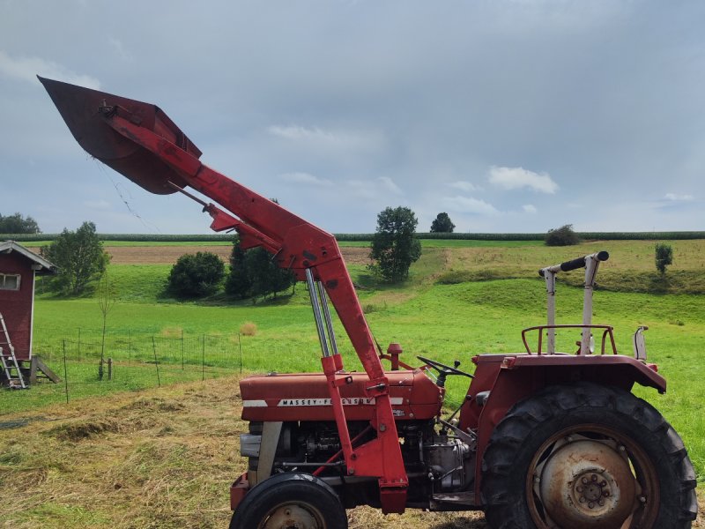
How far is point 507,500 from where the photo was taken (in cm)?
348

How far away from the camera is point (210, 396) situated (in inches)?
452

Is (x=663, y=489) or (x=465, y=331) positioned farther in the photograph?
(x=465, y=331)

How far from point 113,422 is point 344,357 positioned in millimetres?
10328

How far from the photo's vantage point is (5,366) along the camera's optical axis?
14.2 meters

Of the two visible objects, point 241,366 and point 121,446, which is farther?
point 241,366

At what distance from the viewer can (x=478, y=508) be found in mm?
3893

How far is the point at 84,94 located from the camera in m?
3.82

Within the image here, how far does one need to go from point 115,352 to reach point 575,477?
2046 centimetres

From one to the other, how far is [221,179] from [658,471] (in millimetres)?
3607

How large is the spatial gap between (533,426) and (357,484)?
133 centimetres

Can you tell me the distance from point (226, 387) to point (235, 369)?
408 cm

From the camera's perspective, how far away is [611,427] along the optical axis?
357 centimetres

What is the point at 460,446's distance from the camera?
13.6 feet

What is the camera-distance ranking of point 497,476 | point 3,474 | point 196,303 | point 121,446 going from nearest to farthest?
point 497,476, point 3,474, point 121,446, point 196,303

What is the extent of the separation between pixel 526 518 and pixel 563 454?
1.63ft

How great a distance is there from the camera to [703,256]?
52.9 meters

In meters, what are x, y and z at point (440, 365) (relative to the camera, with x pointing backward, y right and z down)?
(-4.45, 0.73, 0.84)

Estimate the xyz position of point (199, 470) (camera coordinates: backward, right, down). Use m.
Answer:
(-6.25, -1.79, 2.41)

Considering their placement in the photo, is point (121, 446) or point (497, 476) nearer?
point (497, 476)

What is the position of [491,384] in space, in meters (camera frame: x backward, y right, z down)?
(-4.56, 1.19, 1.03)

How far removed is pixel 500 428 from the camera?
3.57 m

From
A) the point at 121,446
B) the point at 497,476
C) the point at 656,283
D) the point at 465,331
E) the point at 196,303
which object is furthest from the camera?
the point at 196,303
